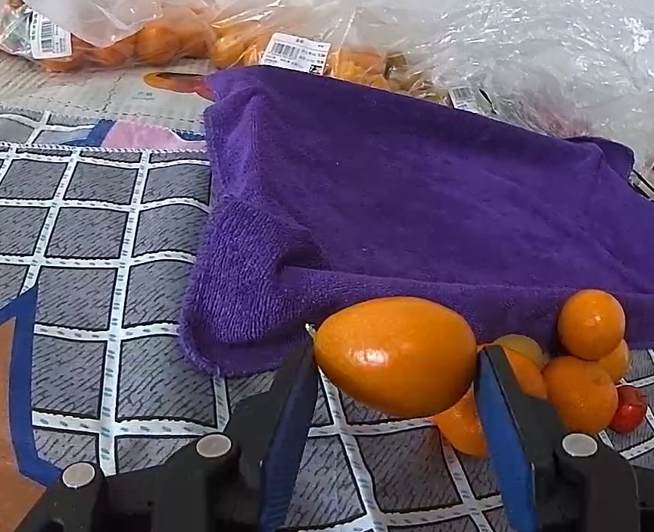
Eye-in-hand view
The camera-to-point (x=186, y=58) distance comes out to 37.6cm.
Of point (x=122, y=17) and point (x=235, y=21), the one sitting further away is point (x=235, y=21).
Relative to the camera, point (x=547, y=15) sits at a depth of 33.9cm.
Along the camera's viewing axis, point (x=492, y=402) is 9.8cm out.
